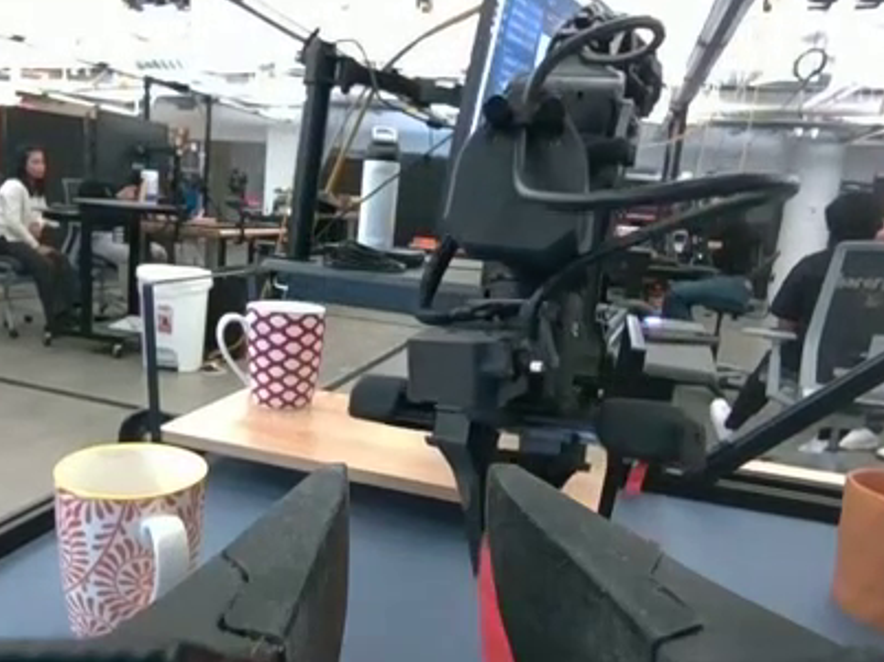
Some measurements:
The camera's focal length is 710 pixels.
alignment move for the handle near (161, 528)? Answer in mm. For the TCP to aim directly at the handle near (161, 528), the required in-plane correction is 111 mm left and 146 mm down.
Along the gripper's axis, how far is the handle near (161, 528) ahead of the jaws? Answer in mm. The approach-axis offset between the TCP and the handle near (161, 528) is 219 mm.
